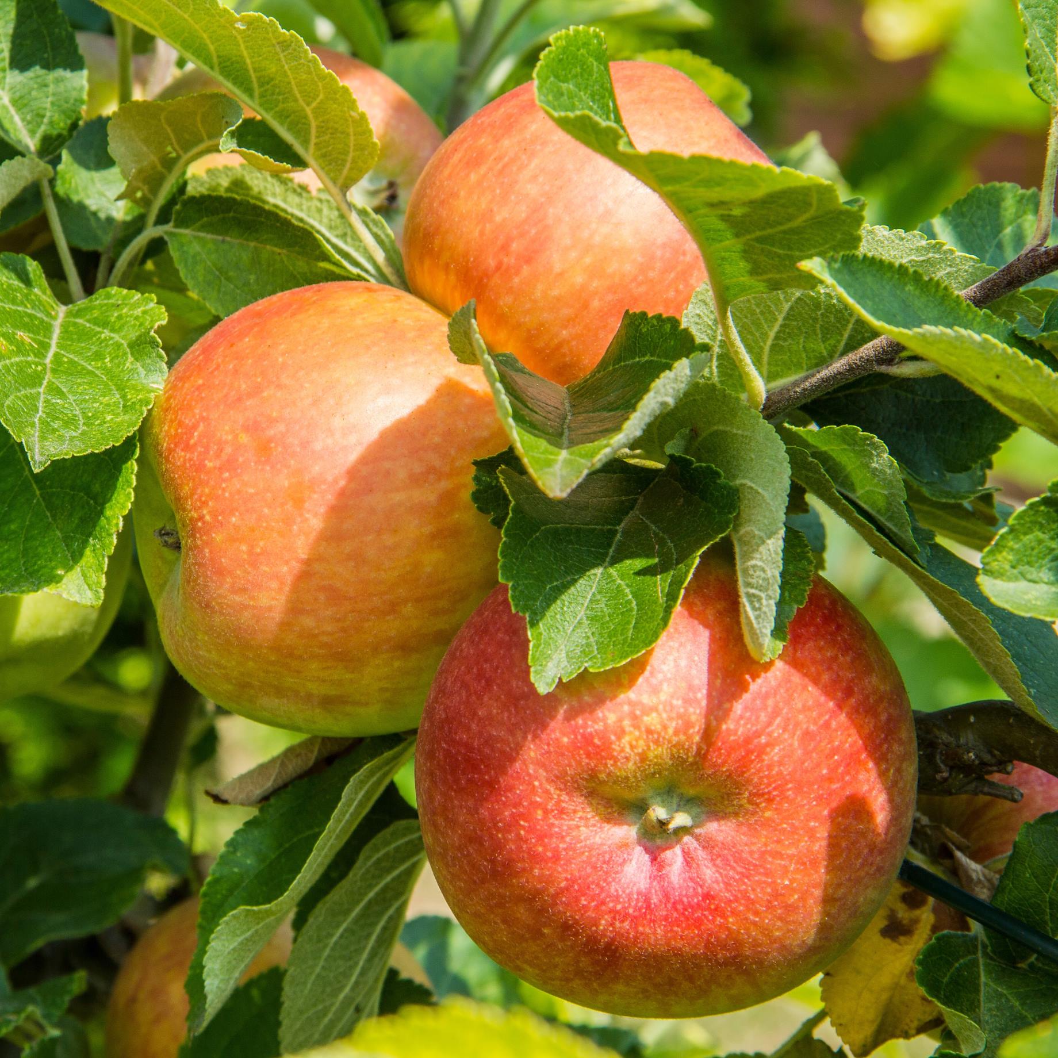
How broad is the leaf stalk @ 61,241?
Just about 0.2 cm.

I want to know how far the green leaf @ 704,188 is from the camera.
The depth is 24.7 cm.

Tell me the distance from the camera to the leaf stalk @ 61,241.
Depth: 33.5 cm.

4 cm wide hole, the apple @ 670,802 pass or not
no

Camera distance of the apple @ 670,802?
Somewhere near 27.4 cm.

